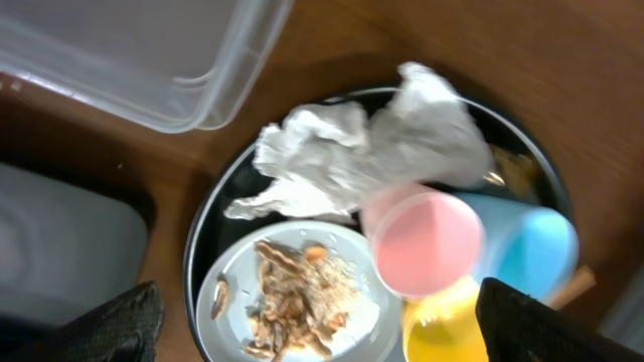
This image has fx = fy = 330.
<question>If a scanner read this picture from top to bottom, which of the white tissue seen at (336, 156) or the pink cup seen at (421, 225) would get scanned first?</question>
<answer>the white tissue</answer>
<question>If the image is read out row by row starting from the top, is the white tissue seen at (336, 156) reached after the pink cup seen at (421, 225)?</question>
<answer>no</answer>
